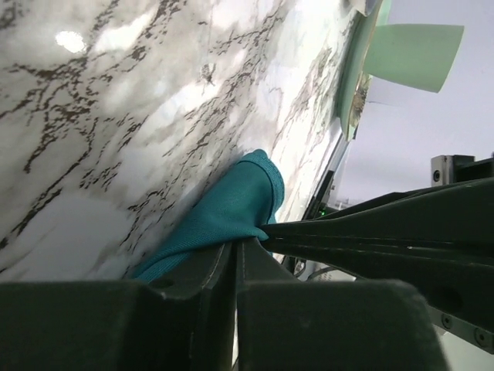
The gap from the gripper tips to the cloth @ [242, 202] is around 22 millimetres.
